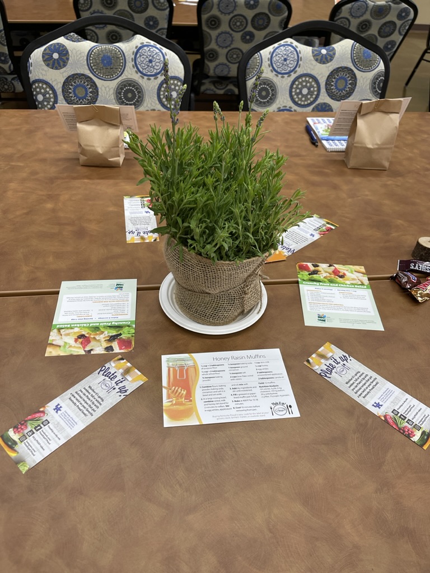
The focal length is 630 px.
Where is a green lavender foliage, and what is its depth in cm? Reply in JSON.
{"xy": [215, 186], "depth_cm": 78.7}
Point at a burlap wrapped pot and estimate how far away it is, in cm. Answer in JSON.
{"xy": [214, 286], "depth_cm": 81.5}
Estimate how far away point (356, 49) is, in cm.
152.6
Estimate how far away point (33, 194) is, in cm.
112.8
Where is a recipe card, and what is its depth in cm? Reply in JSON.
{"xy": [226, 387], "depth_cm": 80.9}
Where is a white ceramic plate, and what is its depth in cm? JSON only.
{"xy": [204, 328], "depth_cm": 86.9}
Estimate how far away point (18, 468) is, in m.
0.720
